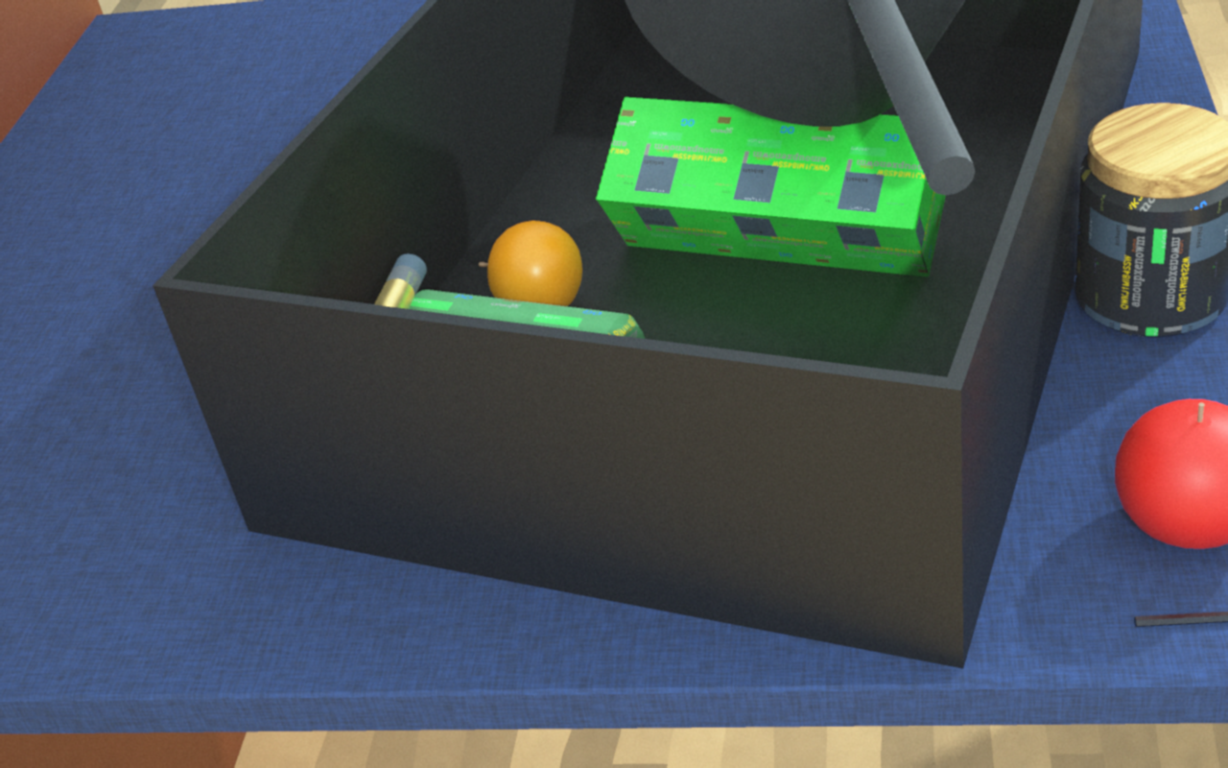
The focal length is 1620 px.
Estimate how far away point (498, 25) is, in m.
1.092
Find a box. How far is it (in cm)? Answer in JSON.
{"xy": [769, 188], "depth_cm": 97.7}
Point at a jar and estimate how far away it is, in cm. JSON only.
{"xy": [1154, 221], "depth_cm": 87.2}
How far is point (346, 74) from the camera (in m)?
1.328
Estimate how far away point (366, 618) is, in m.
0.841
